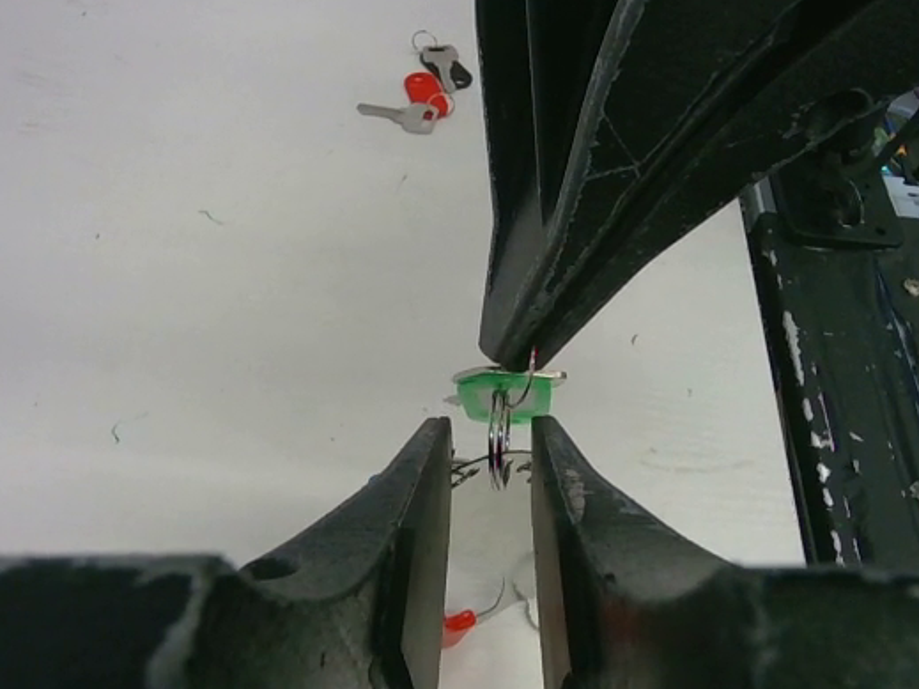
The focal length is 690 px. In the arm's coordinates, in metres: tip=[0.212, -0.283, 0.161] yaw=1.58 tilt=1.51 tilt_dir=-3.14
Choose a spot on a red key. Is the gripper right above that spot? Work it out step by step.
Red key: at (424, 89)
Spot straight below the gripper: (479, 616)
Error right in the picture ≈ -0.040 m
Error up in the picture ≈ 0.331 m
Picture right, in the arm's axes = (cos(yaw), sin(yaw)) = (cos(1.58), sin(1.58)) = (-0.009, 1.000)
Picture up, in the arm's axes = (-sin(yaw), cos(yaw)) = (-1.000, -0.009)
Move = error right × picture right + error up × picture up = -0.040 × (-0.009, 1.000) + 0.331 × (-1.000, -0.009) = (-0.331, -0.043) m
Target = tip + move = (0.212, -0.283) + (-0.331, -0.043) = (-0.119, -0.326) m
Distance to move = √((-0.331)² + (-0.043)²) = 0.334 m
Lined up (within 0.02 m)? 0.334 ≥ 0.02, so no
